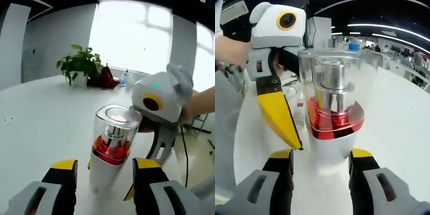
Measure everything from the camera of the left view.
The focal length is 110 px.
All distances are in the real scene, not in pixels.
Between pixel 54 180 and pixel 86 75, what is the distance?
0.776 m

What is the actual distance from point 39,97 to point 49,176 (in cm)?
58.4

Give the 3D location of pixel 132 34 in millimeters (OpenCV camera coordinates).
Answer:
(549, -1545, 1830)

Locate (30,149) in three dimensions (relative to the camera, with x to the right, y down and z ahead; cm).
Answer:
(-19.7, 10.8, 20.5)

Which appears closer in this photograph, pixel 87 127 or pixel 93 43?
pixel 87 127

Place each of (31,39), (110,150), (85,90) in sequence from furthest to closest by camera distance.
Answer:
(31,39) > (85,90) > (110,150)

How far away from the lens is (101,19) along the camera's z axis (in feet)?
5.916

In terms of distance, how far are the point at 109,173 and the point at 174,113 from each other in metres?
0.104

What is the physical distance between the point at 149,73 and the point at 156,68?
0.627ft

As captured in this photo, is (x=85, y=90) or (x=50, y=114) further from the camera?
(x=85, y=90)

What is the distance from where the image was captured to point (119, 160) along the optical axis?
0.311 feet

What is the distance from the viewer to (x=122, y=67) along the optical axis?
2.185 meters

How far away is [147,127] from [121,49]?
226.3 cm

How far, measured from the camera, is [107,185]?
0.383 ft

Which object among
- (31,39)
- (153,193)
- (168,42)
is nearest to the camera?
(153,193)

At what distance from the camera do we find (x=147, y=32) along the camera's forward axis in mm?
1729

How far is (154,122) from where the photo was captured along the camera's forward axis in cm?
15.7

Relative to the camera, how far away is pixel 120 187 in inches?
6.60

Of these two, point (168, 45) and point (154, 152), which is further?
point (168, 45)

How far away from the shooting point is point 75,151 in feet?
0.793

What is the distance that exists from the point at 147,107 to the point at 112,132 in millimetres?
70

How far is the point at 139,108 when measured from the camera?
0.153 metres

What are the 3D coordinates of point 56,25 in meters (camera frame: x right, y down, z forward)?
(-1.322, -2.186, 1.929)
